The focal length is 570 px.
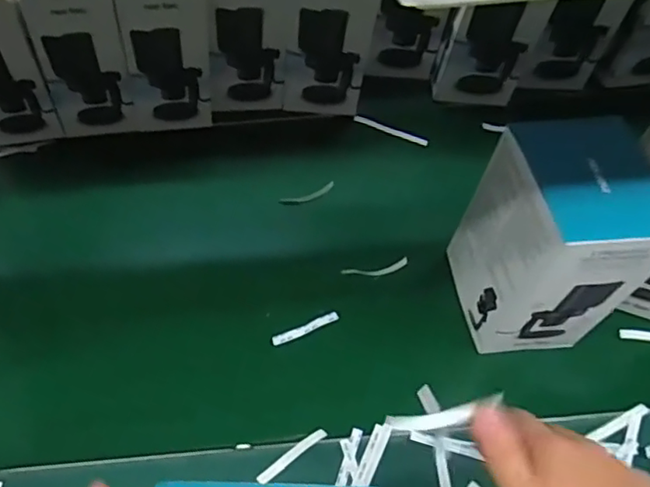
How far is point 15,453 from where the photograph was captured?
0.837 meters

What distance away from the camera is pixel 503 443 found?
0.374 metres

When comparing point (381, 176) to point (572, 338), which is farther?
point (381, 176)

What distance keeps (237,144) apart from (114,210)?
0.227 metres

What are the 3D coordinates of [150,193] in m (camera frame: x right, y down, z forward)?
(-0.280, -0.080, 0.884)

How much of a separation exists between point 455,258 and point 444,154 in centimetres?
20.7

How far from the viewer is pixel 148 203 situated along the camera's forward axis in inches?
34.87

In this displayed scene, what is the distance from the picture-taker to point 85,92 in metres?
0.784

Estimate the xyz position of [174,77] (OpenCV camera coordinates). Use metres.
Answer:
(-0.216, -0.237, 0.793)

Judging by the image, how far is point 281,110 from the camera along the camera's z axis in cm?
90.5

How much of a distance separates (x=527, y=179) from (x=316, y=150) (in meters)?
0.393

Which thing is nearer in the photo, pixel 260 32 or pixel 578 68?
pixel 260 32

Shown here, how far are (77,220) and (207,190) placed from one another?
0.753 ft

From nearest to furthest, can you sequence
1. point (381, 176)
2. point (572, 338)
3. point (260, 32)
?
point (572, 338), point (260, 32), point (381, 176)

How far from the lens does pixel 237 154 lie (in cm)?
88.8

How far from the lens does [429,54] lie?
0.953m

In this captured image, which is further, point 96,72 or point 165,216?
point 165,216

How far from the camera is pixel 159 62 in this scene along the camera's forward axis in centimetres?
77.0

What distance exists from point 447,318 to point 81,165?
23.32 inches

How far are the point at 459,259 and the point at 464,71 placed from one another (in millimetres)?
316

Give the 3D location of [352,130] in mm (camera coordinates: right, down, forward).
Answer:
(37, -178, 925)

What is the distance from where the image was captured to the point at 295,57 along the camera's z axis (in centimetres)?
84.2

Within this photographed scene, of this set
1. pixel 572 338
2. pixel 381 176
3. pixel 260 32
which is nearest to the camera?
pixel 572 338
